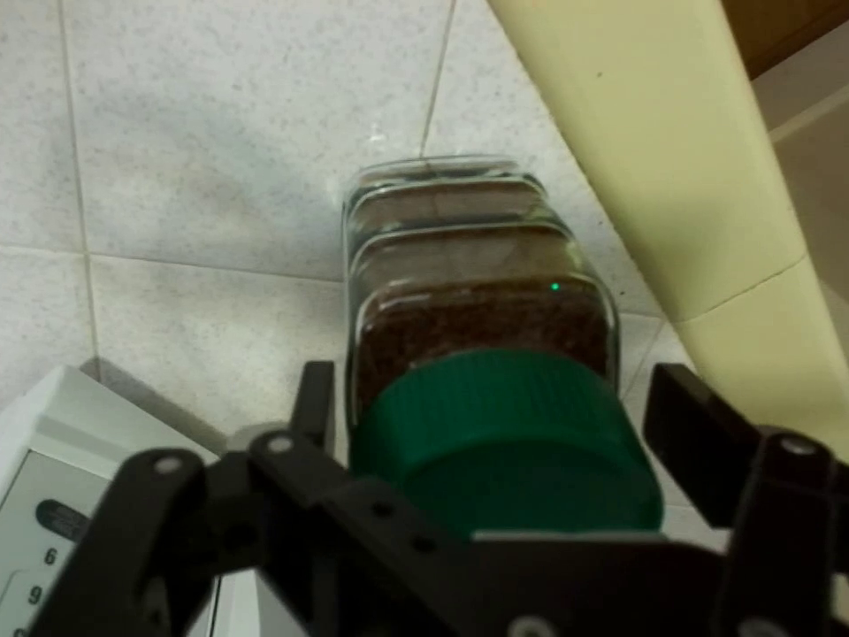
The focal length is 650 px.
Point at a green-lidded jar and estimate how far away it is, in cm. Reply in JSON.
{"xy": [486, 417], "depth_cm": 12.7}
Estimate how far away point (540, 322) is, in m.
0.145
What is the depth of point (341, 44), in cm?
18.6
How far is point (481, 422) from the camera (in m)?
0.127
